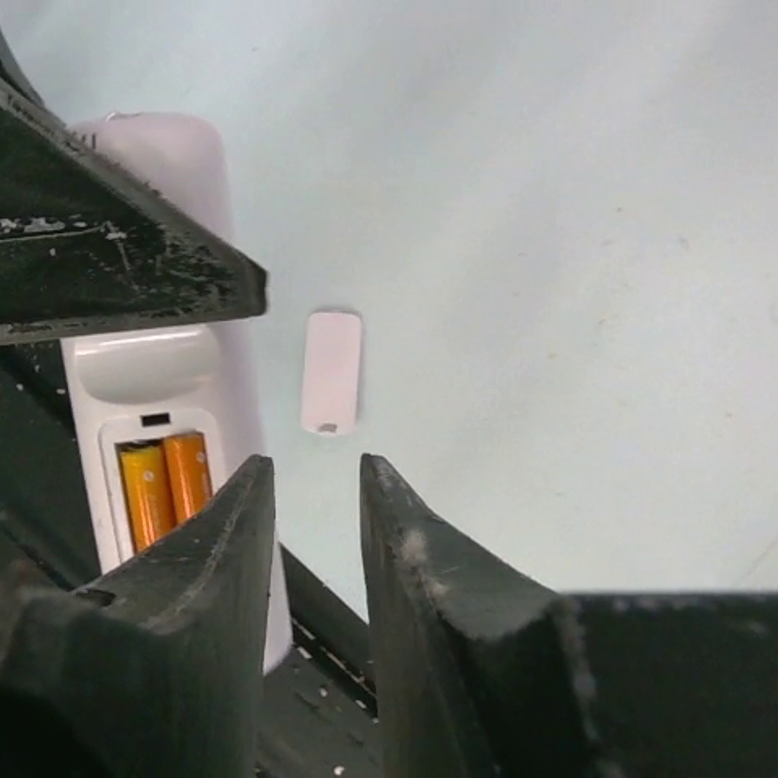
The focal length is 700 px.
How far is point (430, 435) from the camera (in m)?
0.346
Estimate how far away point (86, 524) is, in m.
0.356
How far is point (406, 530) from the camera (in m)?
0.100
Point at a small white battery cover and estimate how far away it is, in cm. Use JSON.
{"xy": [334, 324], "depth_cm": 35.2}
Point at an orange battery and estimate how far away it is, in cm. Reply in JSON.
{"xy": [185, 453], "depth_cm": 15.8}
